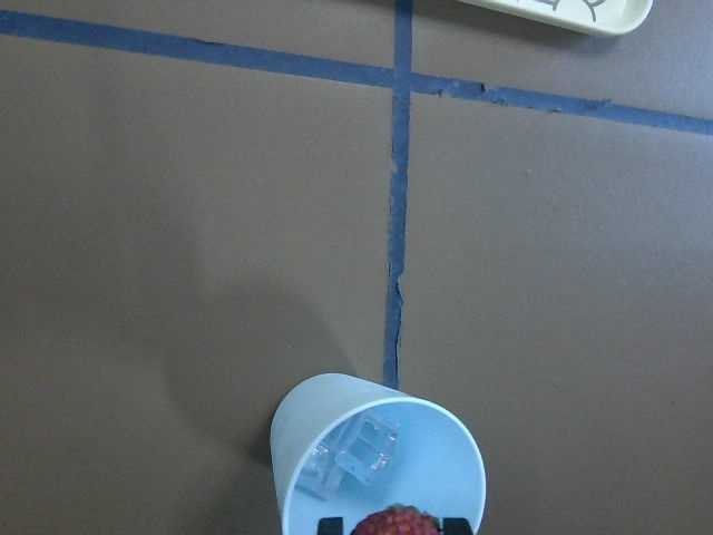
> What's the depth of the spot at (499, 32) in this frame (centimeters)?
28.2cm
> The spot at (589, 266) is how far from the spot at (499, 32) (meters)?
0.145m
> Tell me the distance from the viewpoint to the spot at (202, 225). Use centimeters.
23.4cm
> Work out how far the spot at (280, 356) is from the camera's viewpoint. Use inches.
9.8in
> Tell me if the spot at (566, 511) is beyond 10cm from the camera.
Yes
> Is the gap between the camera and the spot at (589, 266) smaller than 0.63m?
Yes
